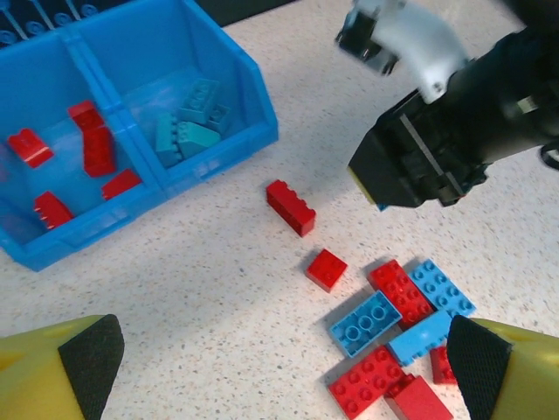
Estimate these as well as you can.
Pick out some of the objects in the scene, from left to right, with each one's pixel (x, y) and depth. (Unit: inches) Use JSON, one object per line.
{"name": "red toy brick", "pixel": [26, 144], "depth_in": 17.1}
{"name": "red toy brick", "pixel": [51, 211], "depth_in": 14.6}
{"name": "red toy brick", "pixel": [85, 115], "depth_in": 17.7}
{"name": "red toy brick", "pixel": [98, 143], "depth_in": 17.0}
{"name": "red toy brick", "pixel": [127, 179], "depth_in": 15.3}
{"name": "blue plastic bin", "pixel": [137, 59], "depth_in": 18.7}
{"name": "teal toy brick", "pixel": [167, 150], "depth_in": 16.1}
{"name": "teal toy brick", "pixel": [193, 138], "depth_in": 16.1}
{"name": "teal toy brick", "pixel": [201, 101], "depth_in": 17.0}
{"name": "blue toy brick", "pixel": [220, 117], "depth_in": 17.6}
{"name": "red toy brick", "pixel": [285, 201], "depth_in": 14.8}
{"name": "red toy brick", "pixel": [327, 269], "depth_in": 13.7}
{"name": "red toy brick", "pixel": [369, 379], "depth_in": 11.7}
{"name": "blue toy brick", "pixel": [374, 317], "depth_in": 12.7}
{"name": "red toy brick", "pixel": [389, 277], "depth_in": 13.5}
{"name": "red toy brick", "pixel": [413, 399], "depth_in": 11.0}
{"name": "blue toy brick", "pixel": [415, 342], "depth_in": 11.8}
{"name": "blue toy brick", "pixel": [440, 291], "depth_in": 13.1}

